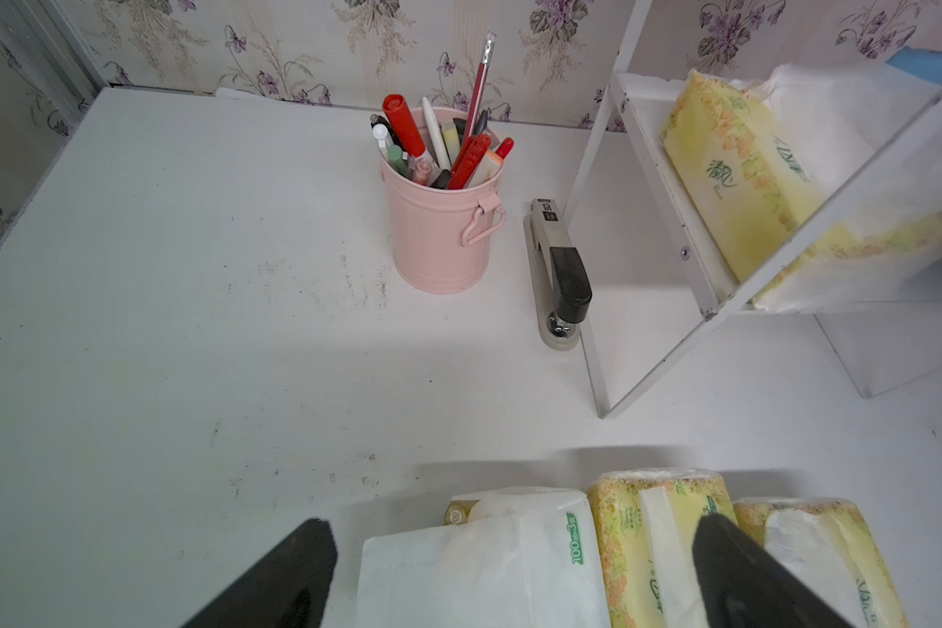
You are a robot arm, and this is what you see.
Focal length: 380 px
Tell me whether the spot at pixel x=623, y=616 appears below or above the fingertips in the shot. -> Below.
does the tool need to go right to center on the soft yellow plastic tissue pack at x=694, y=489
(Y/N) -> Y.
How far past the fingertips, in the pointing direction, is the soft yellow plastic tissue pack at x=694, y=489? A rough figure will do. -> Approx. 5 in.
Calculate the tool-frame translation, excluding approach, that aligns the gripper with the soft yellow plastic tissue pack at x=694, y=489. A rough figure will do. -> Right: 5 in; down: 5 in.
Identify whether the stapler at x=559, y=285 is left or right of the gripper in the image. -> Right.
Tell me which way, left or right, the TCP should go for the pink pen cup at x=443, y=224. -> Left.
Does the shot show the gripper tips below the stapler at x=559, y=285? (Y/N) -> Y.
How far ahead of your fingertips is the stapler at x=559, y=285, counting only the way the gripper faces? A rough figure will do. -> Approx. 9 in.
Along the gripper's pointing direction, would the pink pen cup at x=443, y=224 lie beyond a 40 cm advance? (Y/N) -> N.
